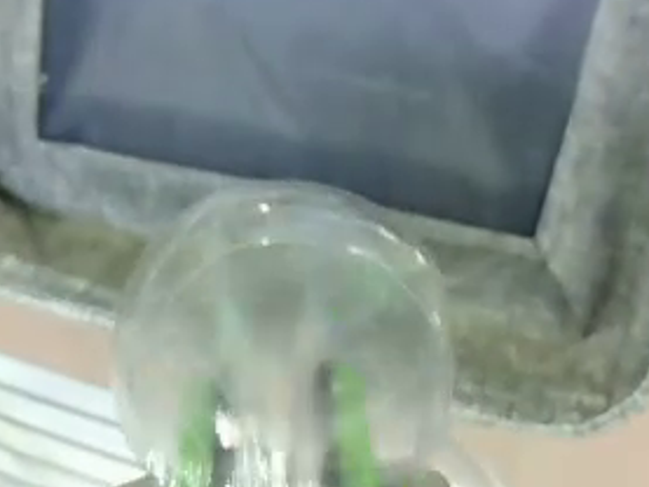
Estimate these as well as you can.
Please report the distance between the lens and the point at (x=148, y=106). (in centimetres) Leave out the unit. Answer: 32.8
Depth estimate for the point at (x=373, y=143), please. (in centimetres) Leave out the unit. Answer: 31.6
17 cm — is the point at (x=392, y=165) closer than that to the camera? Answer yes or no. Answer: No
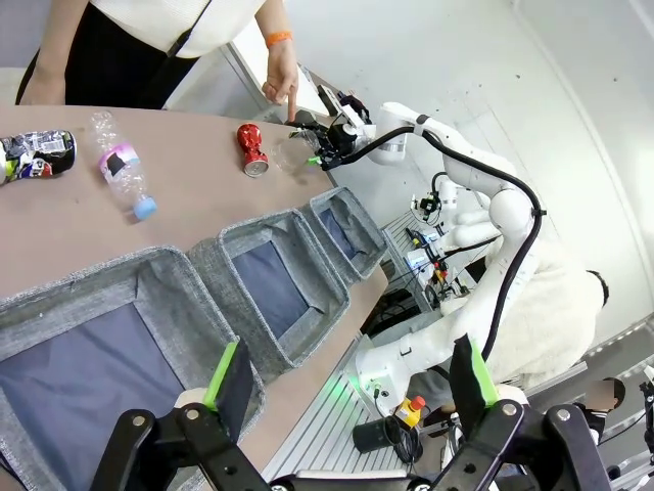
Please report the distance between the lens and the point at (x=640, y=235). (in centimetres) Leave out the unit. Answer: 276.8
Depth estimate for the point at (x=97, y=440), please. (in centimetres) Leave out the unit. Answer: 28.1
100 cm — is the point at (x=616, y=197) closer than that to the camera? Answer yes or no. Answer: No
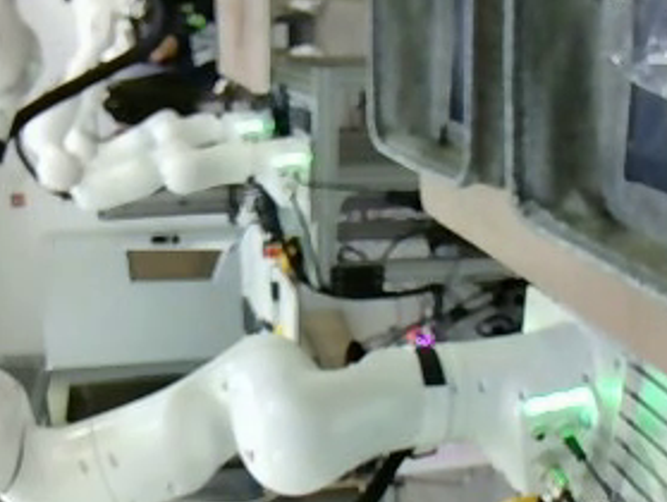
Please report the distance between the lens and the point at (x=426, y=276). (in centimetres) Leave out the unit. Answer: 251.5
Depth estimate for the point at (x=364, y=364), please. (in centimetres) Leave out the unit. Answer: 90.3
110 cm — is the point at (x=488, y=51) closer than that to the camera? Answer yes or no. Answer: Yes
